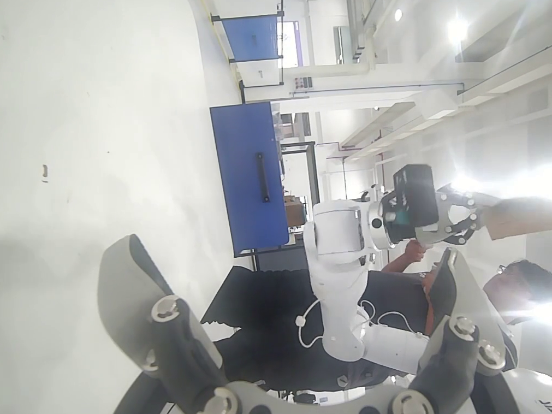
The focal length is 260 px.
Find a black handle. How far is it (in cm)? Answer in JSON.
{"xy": [259, 154], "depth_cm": 70.8}
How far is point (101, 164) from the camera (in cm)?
20.8
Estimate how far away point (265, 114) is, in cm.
71.1
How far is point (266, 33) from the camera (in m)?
4.208
